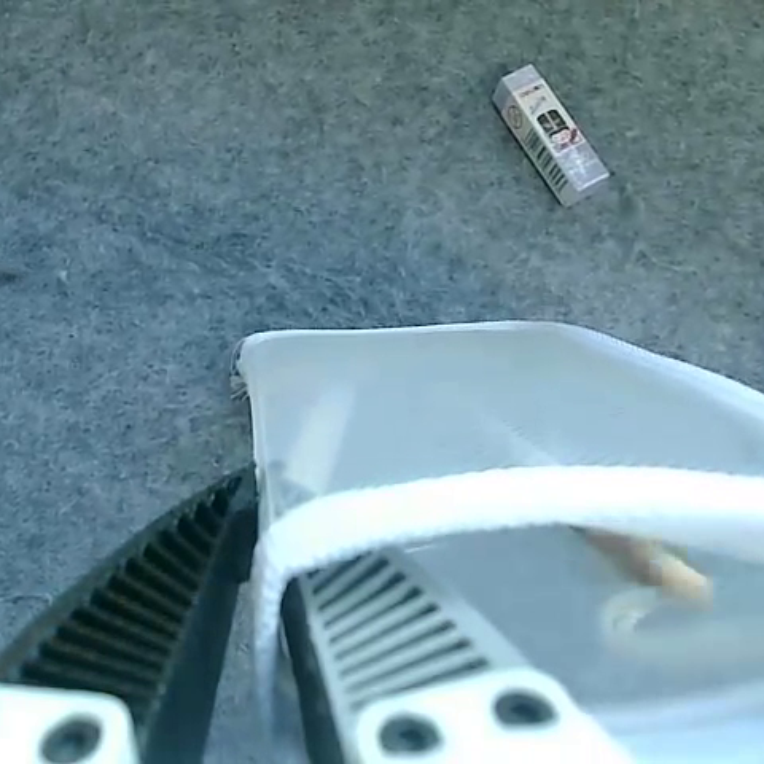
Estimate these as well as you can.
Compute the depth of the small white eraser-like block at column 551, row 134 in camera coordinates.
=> 291 mm
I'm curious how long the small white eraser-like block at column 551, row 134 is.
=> 61 mm
